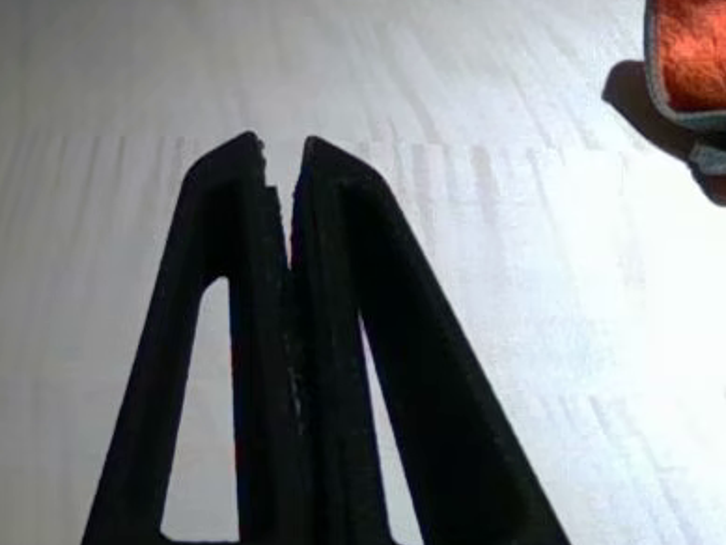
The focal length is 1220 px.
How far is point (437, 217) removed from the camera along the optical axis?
1.350 ft

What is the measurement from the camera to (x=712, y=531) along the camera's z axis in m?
0.329

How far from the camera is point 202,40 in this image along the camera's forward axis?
0.478 meters

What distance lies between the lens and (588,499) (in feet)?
1.086

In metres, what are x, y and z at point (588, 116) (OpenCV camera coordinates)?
(0.083, -0.059, 0.472)

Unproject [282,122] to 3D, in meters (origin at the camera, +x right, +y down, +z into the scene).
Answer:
(-0.031, -0.055, 0.442)

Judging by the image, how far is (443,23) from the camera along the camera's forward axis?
0.514m

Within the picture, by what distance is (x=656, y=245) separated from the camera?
1.369ft

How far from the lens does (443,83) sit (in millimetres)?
478

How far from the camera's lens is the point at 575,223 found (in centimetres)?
42.0

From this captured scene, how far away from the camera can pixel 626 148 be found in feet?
1.509
